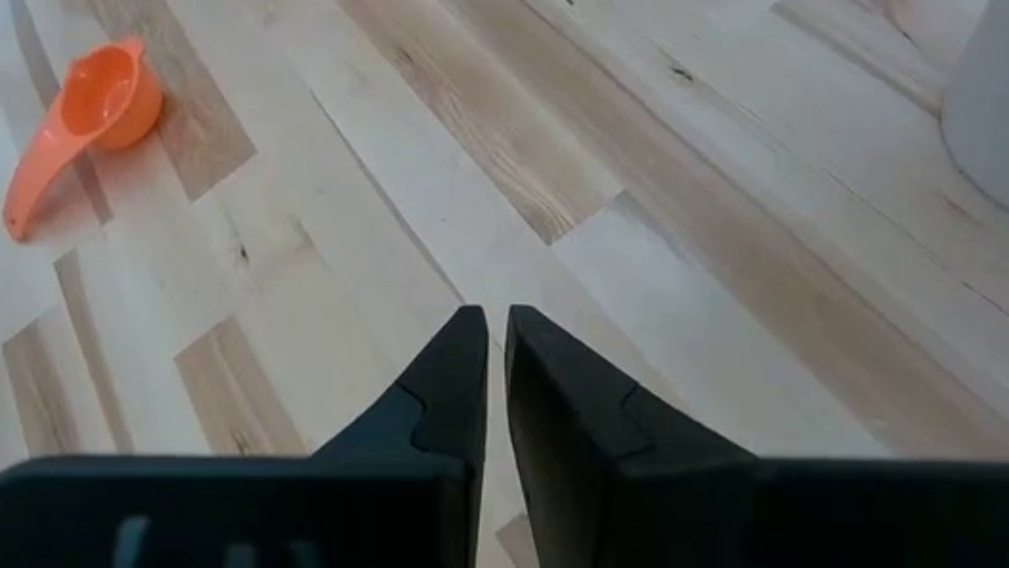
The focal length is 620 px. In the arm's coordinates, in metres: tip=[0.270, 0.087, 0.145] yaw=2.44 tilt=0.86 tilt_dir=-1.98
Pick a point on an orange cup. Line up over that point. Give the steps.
Orange cup: at (102, 115)
Where the gripper would land: (593, 441)
Offset right in the image ≈ -0.255 m
Offset up in the image ≈ 0.183 m
Image right, in the arm's axes = (cos(yaw), sin(yaw)) = (cos(2.44), sin(2.44)) = (-0.764, 0.645)
Image up, in the arm's axes = (-sin(yaw), cos(yaw)) = (-0.645, -0.764)
Move = offset right × image right + offset up × image up = -0.255 × (-0.764, 0.645) + 0.183 × (-0.645, -0.764) = (0.077, -0.304) m
New position = tip + move = (0.270, 0.087) + (0.077, -0.304) = (0.347, -0.217) m
Length of the move = √(0.077² + (-0.304)²) = 0.314 m
Lined up before the move (within 0.02 m)? 0.314 ≥ 0.02, so no
